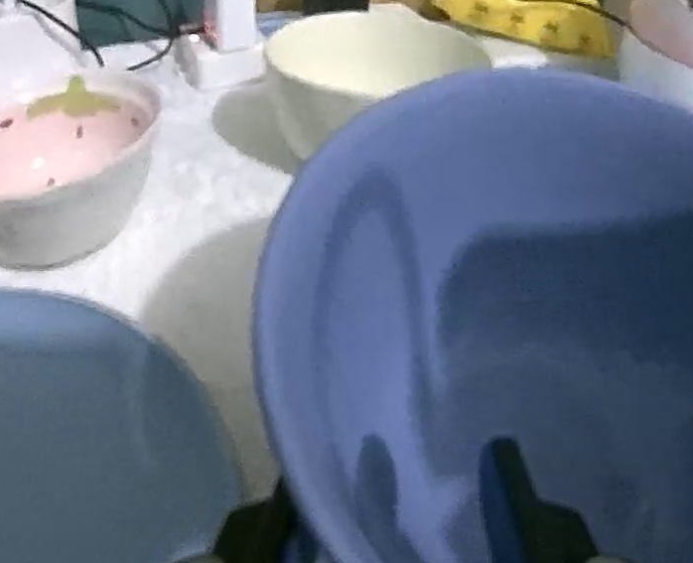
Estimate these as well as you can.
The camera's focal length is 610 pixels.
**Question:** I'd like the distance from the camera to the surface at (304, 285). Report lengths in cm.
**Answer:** It's roughly 11.6cm from the lens.

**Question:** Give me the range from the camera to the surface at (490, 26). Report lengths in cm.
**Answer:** The depth is 43.5cm.

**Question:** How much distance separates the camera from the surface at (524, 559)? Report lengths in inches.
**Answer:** Depth: 3.2in.

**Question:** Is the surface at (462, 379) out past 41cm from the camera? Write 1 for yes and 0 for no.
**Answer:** 0

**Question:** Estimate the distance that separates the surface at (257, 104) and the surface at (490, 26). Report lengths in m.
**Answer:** Around 0.194m, point to point.

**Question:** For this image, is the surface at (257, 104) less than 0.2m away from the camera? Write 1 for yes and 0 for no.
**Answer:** 0

